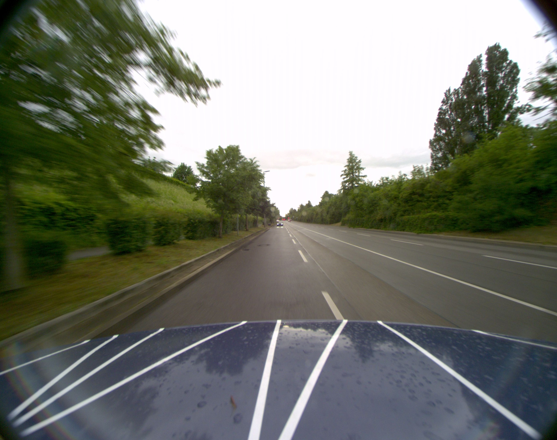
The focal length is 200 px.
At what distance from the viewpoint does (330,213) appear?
50.0 metres

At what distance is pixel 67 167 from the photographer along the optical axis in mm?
2266

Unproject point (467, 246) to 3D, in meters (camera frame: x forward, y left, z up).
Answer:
(10.45, -10.01, -1.32)

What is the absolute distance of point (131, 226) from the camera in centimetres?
582

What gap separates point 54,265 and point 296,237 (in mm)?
16397

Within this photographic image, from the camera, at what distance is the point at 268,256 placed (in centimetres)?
924

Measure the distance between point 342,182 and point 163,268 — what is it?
40840 millimetres

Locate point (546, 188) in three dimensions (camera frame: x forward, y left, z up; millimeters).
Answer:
(9770, -13332, 1688)

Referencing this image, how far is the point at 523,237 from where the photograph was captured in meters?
9.85

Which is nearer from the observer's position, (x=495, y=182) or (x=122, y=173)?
(x=122, y=173)

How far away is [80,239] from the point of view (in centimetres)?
755

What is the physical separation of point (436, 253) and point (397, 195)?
43.5 feet

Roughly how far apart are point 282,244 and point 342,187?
105 feet

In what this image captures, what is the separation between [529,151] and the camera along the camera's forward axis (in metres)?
12.8

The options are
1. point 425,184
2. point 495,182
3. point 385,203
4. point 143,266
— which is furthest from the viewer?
point 385,203

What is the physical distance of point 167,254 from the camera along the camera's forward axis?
7.20 meters

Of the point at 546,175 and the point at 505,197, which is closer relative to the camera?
the point at 546,175

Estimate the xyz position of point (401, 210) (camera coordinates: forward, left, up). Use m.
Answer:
(19.25, -12.01, 1.17)

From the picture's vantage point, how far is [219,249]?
377 inches

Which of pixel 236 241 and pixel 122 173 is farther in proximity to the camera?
pixel 236 241

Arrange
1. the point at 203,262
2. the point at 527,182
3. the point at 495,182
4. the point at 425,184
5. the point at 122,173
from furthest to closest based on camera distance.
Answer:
the point at 425,184 → the point at 495,182 → the point at 527,182 → the point at 203,262 → the point at 122,173

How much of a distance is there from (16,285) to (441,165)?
165 feet

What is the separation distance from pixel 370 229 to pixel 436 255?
16207 millimetres
